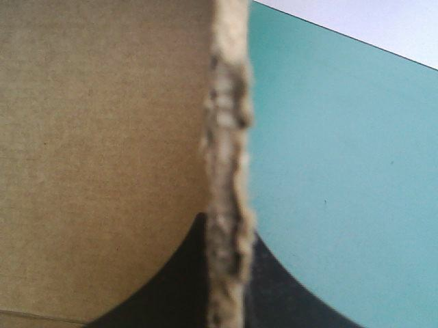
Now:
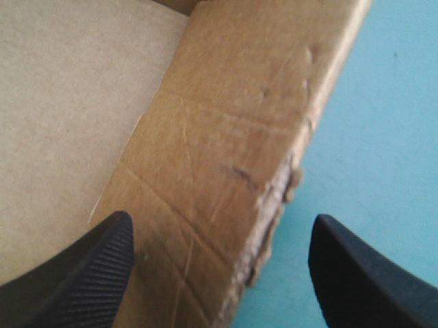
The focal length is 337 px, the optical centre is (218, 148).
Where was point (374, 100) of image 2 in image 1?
[317, 225]
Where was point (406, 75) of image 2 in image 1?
[334, 213]
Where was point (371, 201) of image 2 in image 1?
[315, 283]
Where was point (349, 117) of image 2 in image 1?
[303, 233]
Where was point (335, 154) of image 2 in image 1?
[294, 253]
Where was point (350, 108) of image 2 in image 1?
[303, 228]
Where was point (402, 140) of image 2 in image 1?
[332, 249]
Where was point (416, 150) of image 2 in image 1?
[340, 255]
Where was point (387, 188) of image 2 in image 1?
[324, 276]
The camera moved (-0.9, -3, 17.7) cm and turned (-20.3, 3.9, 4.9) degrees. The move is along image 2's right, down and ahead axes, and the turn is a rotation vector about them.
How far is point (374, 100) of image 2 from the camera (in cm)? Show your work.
Match in image 1: (317, 225)
Lens distortion: small
Without the rotation = (317, 225) rotated by (20.3, -3.9, -4.9) degrees = (292, 96)
Shift in x = 292 - 374 = -82 px
Pixels from centre = 292 - 218 = 74 px
Depth = (focal length × move right - pixels from centre × move ahead) / shift = (337 × (-0.9) - 74 × 17.7) / (-82) = (-303.3 - 1309.8) / (-82) = -1613.1 / (-82) = 19.7 cm
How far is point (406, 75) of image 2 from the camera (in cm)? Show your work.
Match in image 1: (334, 213)
Lens distortion: small
Without the rotation = (334, 213) rotated by (20.3, -3.9, -4.9) degrees = (309, 83)
Shift in x = 309 - 406 = -97 px
Pixels from centre = 309 - 218 = 91 px
Depth = (focal length × move right - pixels from centre × move ahead) / shift = (337 × (-0.9) - 91 × 17.7) / (-97) = (-303.3 - 1610.7) / (-97) = -1914 / (-97) = 19.7 cm
